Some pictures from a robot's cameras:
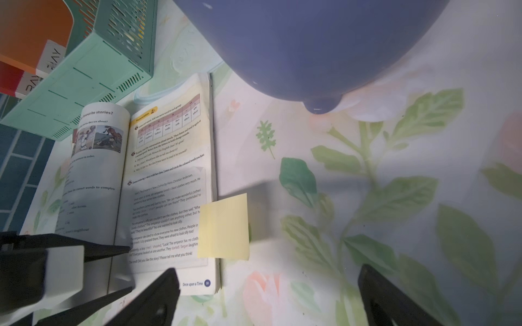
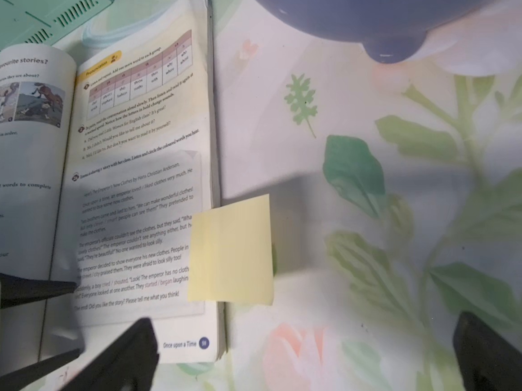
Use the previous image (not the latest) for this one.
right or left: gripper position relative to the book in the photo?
Right
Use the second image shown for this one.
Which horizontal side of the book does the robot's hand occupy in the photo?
Right
